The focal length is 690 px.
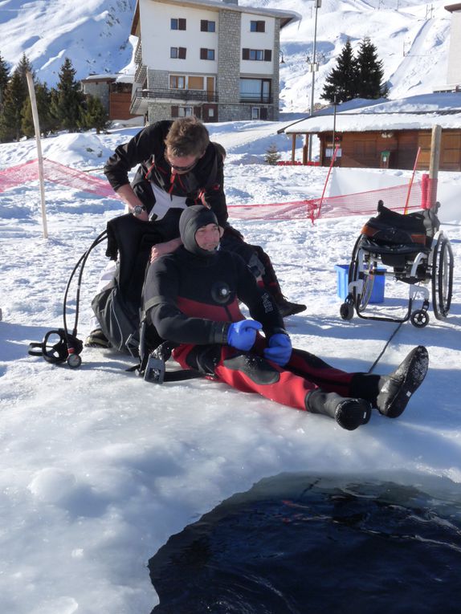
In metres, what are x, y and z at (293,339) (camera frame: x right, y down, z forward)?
(0.45, 0.24, 4.95)

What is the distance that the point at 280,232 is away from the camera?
36.7ft

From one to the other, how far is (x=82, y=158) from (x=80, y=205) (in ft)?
34.1

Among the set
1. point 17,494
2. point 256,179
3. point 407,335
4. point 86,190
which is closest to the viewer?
point 17,494

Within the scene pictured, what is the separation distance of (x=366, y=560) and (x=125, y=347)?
240 centimetres

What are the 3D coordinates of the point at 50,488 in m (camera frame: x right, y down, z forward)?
(-0.69, 0.69, 2.64)

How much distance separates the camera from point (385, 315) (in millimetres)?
5781

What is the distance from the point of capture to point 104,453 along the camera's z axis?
2.97 m

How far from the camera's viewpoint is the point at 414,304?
5984 mm

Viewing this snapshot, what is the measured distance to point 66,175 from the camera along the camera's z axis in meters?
17.4

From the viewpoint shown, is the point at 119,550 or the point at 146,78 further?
the point at 146,78

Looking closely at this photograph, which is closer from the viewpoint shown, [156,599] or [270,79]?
[156,599]

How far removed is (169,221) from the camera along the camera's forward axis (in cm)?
446

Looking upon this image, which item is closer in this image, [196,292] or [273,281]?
[196,292]

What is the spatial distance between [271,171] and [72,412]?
61.4 ft

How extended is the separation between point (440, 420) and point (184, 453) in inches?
52.3

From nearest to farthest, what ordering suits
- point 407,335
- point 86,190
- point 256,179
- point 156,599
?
1. point 156,599
2. point 407,335
3. point 86,190
4. point 256,179

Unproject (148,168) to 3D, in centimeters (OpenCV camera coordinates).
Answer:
(-57, -96, 478)

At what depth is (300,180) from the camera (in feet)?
64.6

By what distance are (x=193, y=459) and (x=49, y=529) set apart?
760mm

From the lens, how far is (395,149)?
31.5m

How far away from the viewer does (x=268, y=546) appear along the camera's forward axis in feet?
8.29

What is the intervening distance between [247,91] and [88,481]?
160 ft
